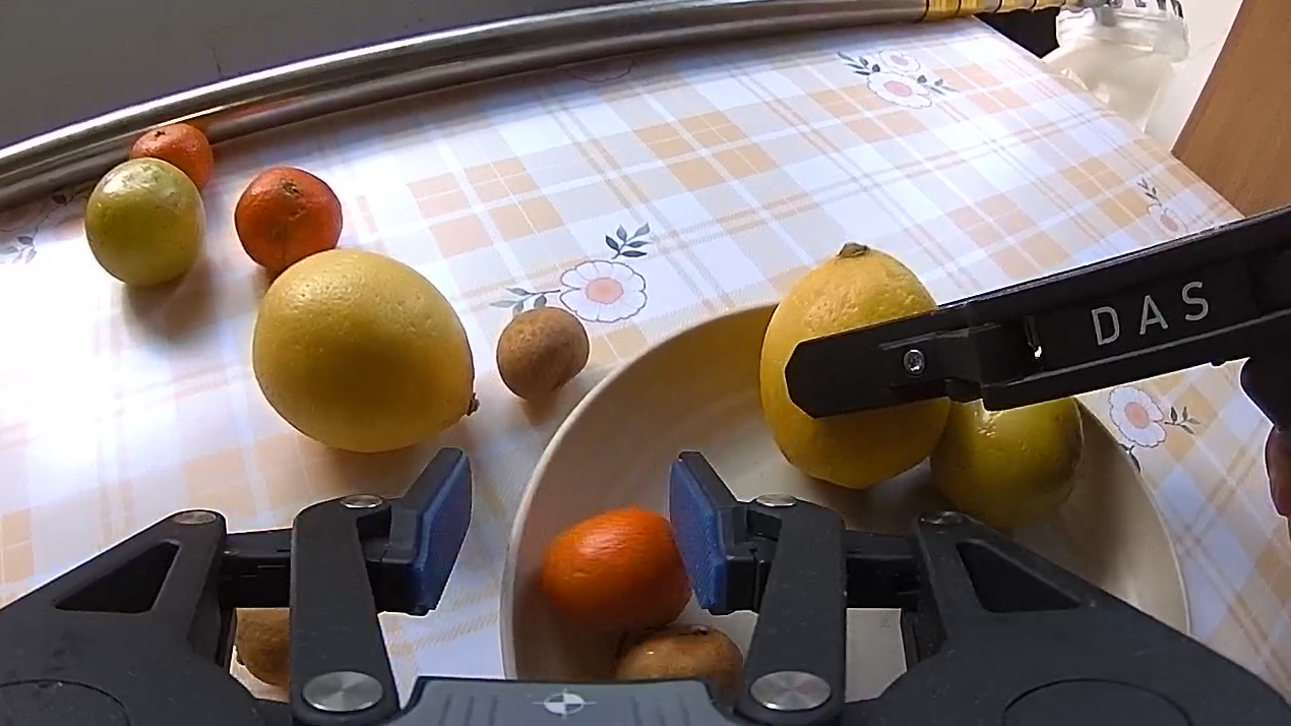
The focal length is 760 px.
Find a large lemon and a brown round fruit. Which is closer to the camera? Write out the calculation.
Large lemon: at (360, 351), depth ≈ 18.6 cm
Brown round fruit: at (543, 351), depth ≈ 22.2 cm
Comparison: 18.6 < 22.2
Closer: large lemon
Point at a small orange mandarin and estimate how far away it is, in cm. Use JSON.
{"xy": [614, 567], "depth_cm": 15.1}
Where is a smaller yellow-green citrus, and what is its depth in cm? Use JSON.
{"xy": [1008, 461], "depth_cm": 18.0}
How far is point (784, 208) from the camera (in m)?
0.307
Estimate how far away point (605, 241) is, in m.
0.289
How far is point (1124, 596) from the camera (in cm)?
16.9
